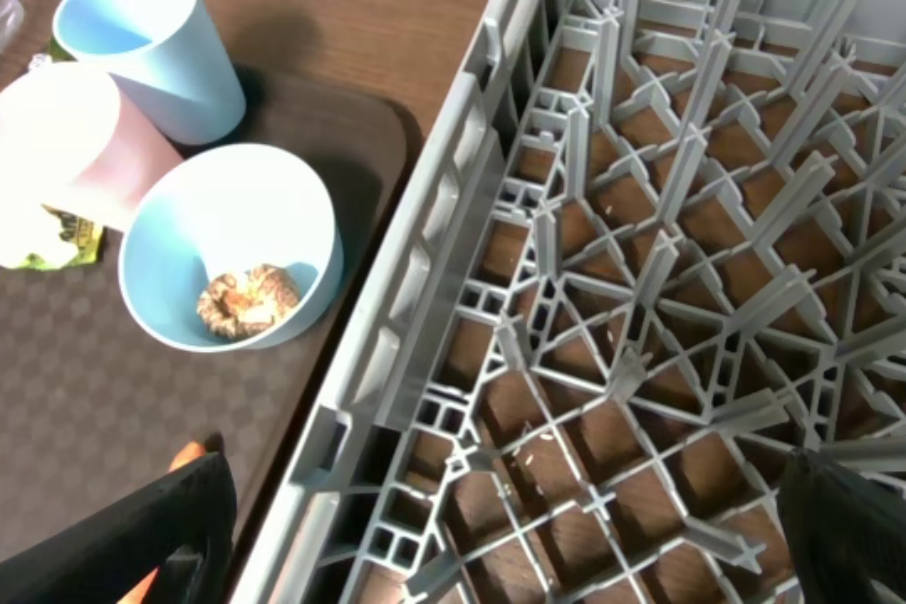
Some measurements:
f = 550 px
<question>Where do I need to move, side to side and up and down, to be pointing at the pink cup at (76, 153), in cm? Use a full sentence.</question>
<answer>The alignment correction needed for the pink cup at (76, 153) in the end effector's frame is 22.6 cm left and 2.4 cm up.</answer>
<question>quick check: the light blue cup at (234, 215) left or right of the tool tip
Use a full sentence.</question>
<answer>Aligning the TCP with the light blue cup at (234, 215) requires a shift to the left.</answer>
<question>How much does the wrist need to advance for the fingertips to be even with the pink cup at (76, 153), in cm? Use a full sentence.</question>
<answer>The approach-axis offset between the TCP and the pink cup at (76, 153) is 21.2 cm.</answer>
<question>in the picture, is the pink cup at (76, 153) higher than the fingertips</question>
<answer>Yes.</answer>
